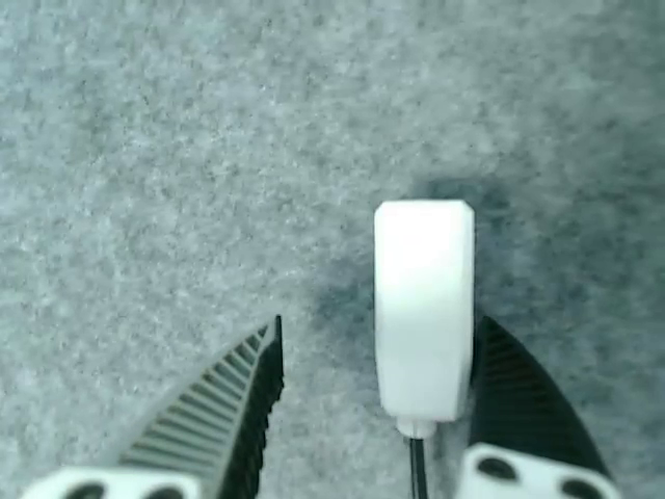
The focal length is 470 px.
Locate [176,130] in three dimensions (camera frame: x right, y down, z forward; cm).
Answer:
(-4.7, -3.7, 14.3)

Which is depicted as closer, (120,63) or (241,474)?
(241,474)

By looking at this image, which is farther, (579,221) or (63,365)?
(63,365)

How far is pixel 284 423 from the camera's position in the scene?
14.3 centimetres

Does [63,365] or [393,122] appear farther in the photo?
[63,365]

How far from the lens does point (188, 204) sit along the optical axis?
0.14 m

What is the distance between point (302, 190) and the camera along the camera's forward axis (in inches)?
5.30

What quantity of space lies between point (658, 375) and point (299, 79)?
119 millimetres

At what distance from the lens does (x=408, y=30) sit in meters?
0.12

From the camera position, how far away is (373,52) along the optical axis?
12.5cm

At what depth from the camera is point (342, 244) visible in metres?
0.13

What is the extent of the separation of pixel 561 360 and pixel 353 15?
0.346 ft

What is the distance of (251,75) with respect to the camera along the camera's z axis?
0.444 ft

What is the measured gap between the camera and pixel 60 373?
16.3 centimetres

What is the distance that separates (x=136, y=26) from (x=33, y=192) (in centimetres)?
6.6

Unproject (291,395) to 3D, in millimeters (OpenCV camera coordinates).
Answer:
(-12, 44, 142)
